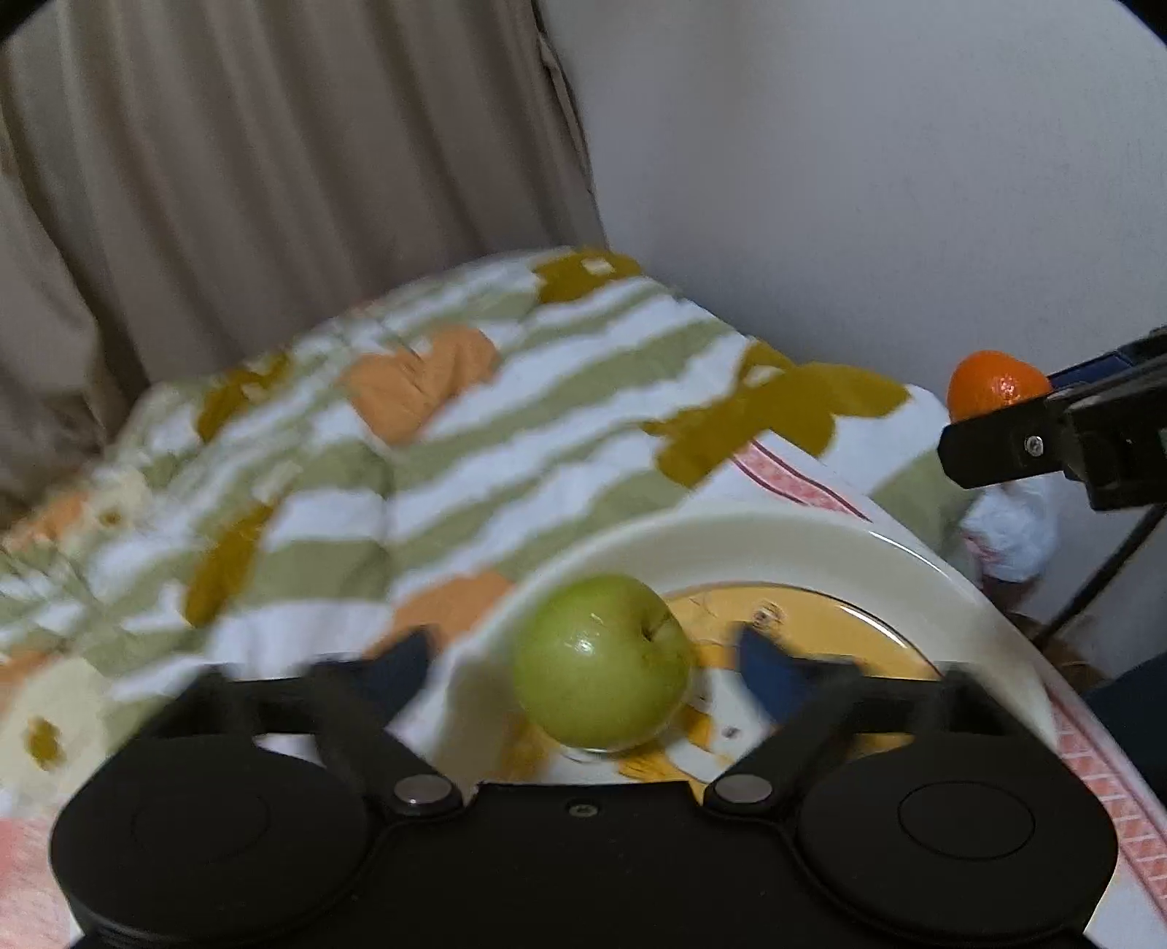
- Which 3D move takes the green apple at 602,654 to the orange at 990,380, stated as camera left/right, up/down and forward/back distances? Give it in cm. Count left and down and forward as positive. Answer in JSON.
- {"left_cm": -11.0, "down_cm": -7.6, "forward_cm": -2.5}
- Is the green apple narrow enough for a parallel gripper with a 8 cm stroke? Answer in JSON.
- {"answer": true}
